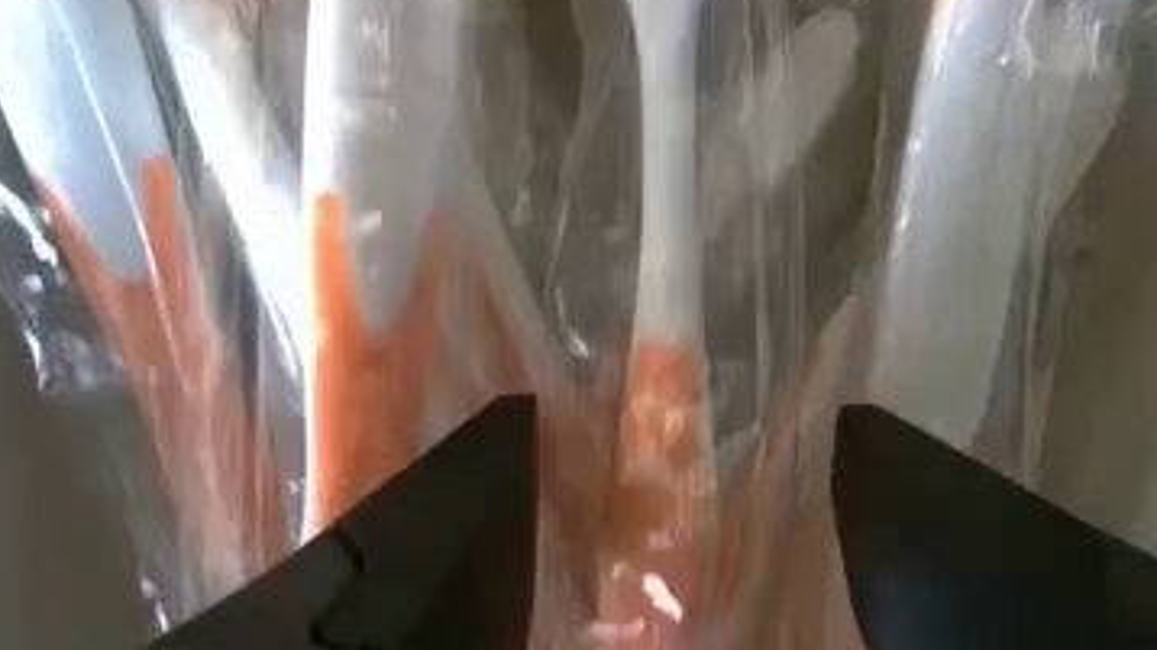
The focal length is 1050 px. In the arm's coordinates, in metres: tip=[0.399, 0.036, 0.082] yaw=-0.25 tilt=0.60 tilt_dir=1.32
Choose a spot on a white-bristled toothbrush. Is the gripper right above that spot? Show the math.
White-bristled toothbrush: at (980, 163)
Spot straight below the gripper: (691, 465)
Offset right in the picture ≈ 0.028 m
Offset up in the picture ≈ 0.028 m
Picture right, in the arm's axes = (cos(yaw), sin(yaw)) = (cos(-0.25), sin(-0.25)) = (0.969, -0.247)
Picture up, in the arm's axes = (-sin(yaw), cos(yaw)) = (0.247, 0.969)
Move = offset right × picture right + offset up × picture up = 0.028 × (0.969, -0.247) + 0.028 × (0.247, 0.969) = (0.034, 0.020) m
Goal = tip + move = (0.399, 0.036) + (0.034, 0.020) = (0.433, 0.056) m
Distance to move = √(0.034² + 0.020²) = 0.039 m
Lined up (within 0.02 m)? 0.039 ≥ 0.02, so no
